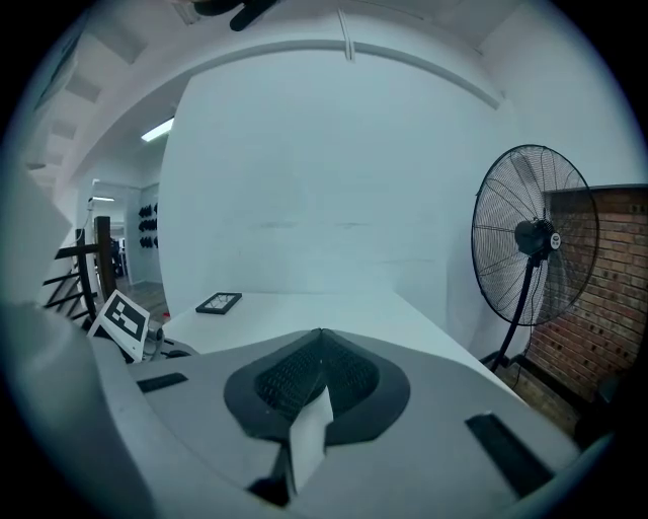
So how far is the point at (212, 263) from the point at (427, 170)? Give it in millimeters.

That's roughly 1063 mm.

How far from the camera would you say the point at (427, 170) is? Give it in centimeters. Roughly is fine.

57 cm or so.

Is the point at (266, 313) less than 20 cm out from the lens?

no

